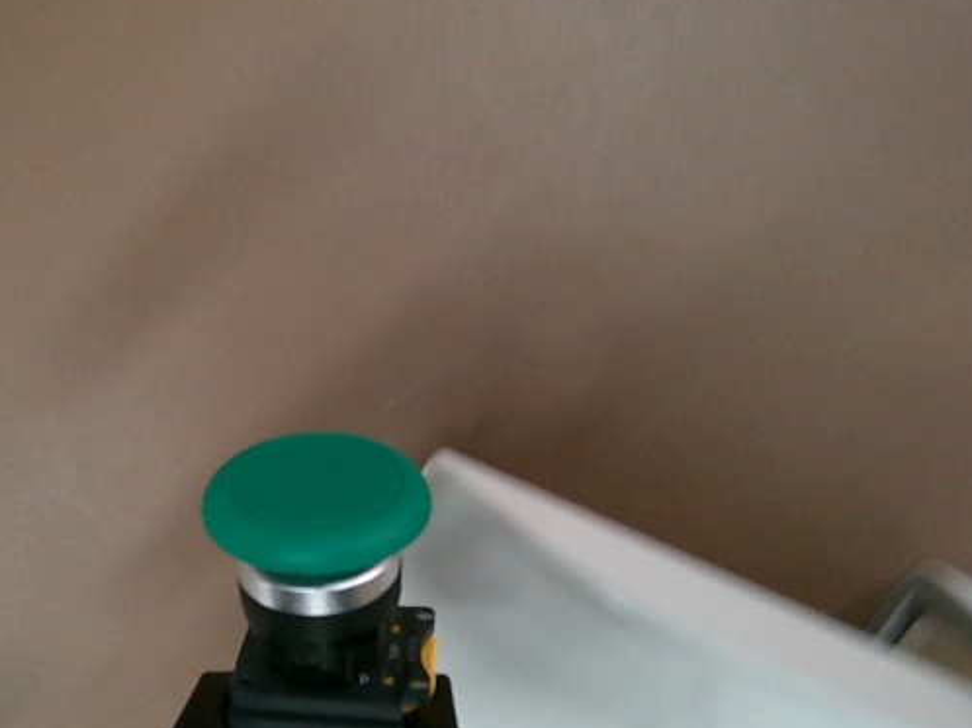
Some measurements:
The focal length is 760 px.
**Question:** Determine whether the green button is wider than 9 centimetres.
[A] No [B] Yes
**Answer:** [A] No

**Question:** I'd like the distance from the camera to the green button.
[A] 27 centimetres [B] 12 centimetres
**Answer:** [B] 12 centimetres

